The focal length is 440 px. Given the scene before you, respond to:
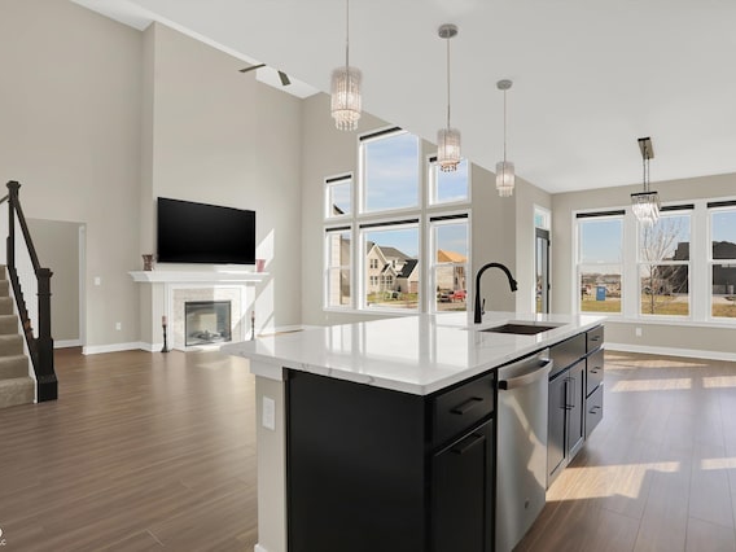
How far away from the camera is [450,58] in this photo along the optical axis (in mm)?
3079

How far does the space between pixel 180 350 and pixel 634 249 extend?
294 inches

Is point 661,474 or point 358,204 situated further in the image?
point 358,204

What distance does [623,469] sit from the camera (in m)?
2.74

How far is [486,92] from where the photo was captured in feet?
11.9

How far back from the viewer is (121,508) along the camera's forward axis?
90.8 inches

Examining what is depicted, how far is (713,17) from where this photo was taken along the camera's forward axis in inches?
98.6

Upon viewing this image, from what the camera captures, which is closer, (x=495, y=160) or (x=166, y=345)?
(x=495, y=160)

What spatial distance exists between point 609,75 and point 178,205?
6.42 metres

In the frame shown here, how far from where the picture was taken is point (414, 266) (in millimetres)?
8159

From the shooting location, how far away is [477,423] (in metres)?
1.59

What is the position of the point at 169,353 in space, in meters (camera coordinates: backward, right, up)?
(-6.90, -3.10, -1.21)

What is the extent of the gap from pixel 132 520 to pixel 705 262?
295 inches

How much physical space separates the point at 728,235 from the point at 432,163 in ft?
15.1

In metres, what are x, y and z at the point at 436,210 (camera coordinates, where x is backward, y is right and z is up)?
(-7.69, 1.21, 1.16)

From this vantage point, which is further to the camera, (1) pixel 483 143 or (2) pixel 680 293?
(2) pixel 680 293

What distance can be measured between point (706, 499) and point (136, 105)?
8.59 m

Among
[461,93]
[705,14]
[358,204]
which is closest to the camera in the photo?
[705,14]

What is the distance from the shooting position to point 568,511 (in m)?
2.26

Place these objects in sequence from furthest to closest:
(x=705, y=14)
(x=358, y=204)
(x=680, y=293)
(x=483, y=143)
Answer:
1. (x=358, y=204)
2. (x=680, y=293)
3. (x=483, y=143)
4. (x=705, y=14)

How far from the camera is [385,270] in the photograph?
28.3 feet

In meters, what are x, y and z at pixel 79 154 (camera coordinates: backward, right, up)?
(-6.77, -4.39, 1.85)

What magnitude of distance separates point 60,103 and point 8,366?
4.28m
